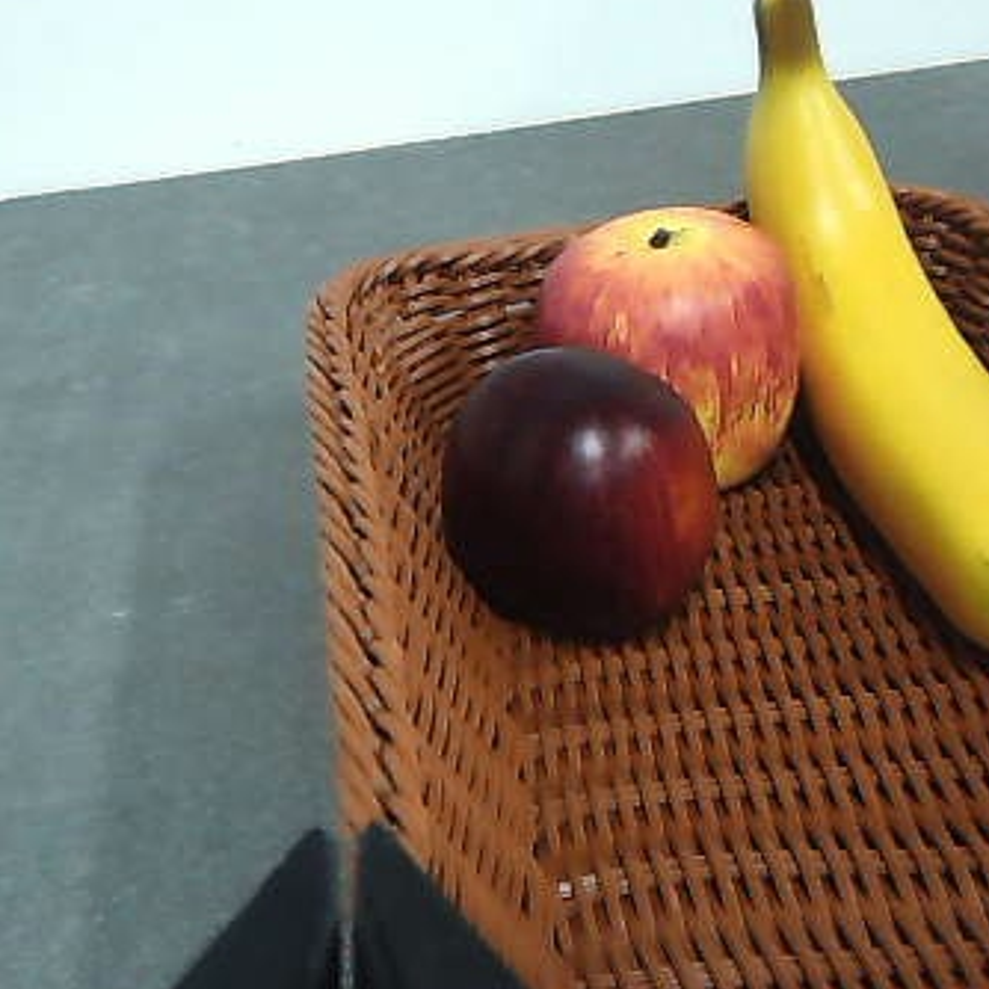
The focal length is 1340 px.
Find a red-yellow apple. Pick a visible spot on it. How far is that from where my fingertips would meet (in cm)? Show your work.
Where the fingertips would meet: pixel (358, 866), depth ≈ 12.3 cm
Red-yellow apple: pixel (682, 321), depth ≈ 32.9 cm
Ahead = object depth - fingertip depth = 32.9 - 12.3 = 20.6 cm
Right of the fingertips ≈ 8.1 cm
Down from the fingertips ≈ -8.4 cm
Distance = sqrt(ahead^2 + right^2 + down^2) = sqrt(20.6^2 + 8.1^2 + (-8.4)^2) = 23.7 cm
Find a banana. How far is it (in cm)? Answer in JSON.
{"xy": [919, 398], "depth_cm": 31.7}
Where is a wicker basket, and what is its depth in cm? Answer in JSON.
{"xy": [475, 812], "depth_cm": 24.3}
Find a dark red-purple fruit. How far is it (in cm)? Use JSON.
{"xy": [578, 493], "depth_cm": 29.4}
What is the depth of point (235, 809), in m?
0.298
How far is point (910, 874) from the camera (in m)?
0.255
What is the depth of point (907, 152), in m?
0.607
